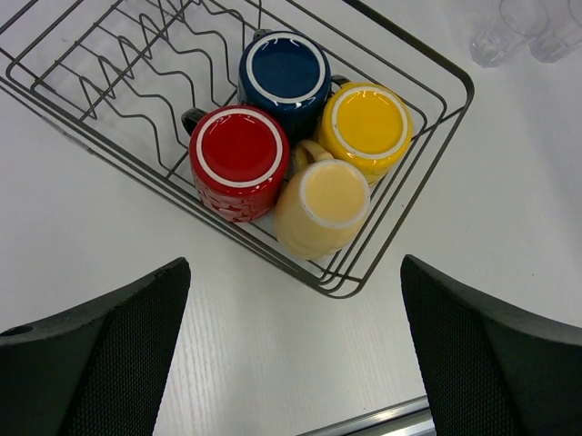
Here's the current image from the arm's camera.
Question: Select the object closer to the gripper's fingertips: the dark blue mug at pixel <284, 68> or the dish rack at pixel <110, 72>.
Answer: The dark blue mug

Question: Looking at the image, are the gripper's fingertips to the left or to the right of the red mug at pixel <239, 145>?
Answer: Right

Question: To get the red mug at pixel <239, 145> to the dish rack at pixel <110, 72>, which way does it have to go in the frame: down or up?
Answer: Up

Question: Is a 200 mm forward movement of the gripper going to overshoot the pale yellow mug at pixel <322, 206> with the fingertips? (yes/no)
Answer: Yes

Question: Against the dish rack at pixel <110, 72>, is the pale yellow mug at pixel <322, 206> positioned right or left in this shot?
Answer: Right

